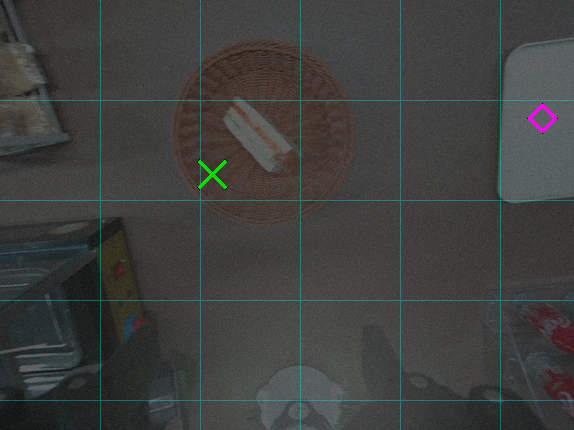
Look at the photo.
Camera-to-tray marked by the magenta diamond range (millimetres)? I'd say 592 millimeters.
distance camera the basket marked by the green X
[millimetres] About 612 millimeters from the camera.
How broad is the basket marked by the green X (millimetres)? Best guess: 291 millimeters.
